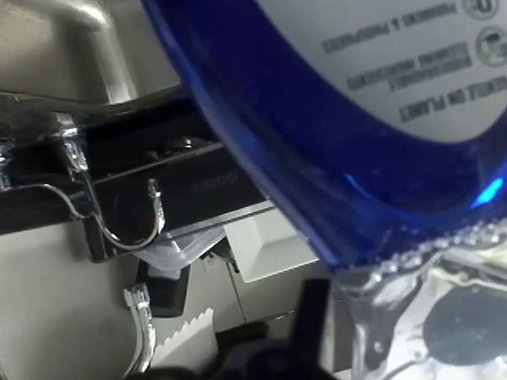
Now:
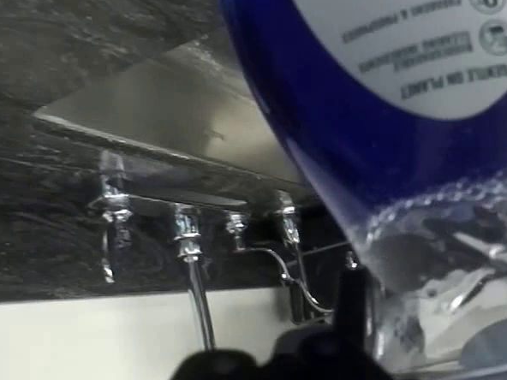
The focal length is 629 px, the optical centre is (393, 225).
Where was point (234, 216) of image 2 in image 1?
out of view
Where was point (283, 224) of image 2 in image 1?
[64, 149]
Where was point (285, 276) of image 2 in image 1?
[73, 212]
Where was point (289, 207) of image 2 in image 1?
[70, 129]
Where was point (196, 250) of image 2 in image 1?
out of view
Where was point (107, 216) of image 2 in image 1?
out of view
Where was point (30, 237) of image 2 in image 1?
out of view
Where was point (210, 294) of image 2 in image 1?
out of view
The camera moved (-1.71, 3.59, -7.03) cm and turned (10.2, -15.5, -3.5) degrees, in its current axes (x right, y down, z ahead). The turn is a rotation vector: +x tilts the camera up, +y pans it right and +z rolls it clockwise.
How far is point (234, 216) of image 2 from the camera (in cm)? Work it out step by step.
In image 1: out of view, so can't triangulate
Depth by eye ~ 78.9 cm
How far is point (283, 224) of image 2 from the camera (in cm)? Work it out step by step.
In image 1: (64, 149)
Lens distortion: small
Corrected for the turn = (64, 149) rotated by (-10.2, 15.5, 3.5) degrees = (261, 251)
Disparity in y = 251 - 224 = 27 px
Pixels from centre = 251 - 225 = 26 px
Depth = (focal length * move down - pixels from centre * move ahead) / disparity = (629 * 3.59 - 26 * (-7.03)) / 27 = (2258.11 - (-182.78)) / 27 = 2440.89 / 27 = 90.4 cm
